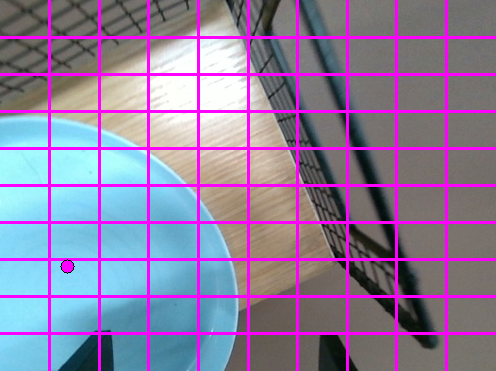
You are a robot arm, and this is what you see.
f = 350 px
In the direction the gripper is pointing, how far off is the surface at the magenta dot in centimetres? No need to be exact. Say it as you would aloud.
three centimetres
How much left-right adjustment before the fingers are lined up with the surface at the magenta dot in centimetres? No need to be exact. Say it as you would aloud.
eight centimetres left
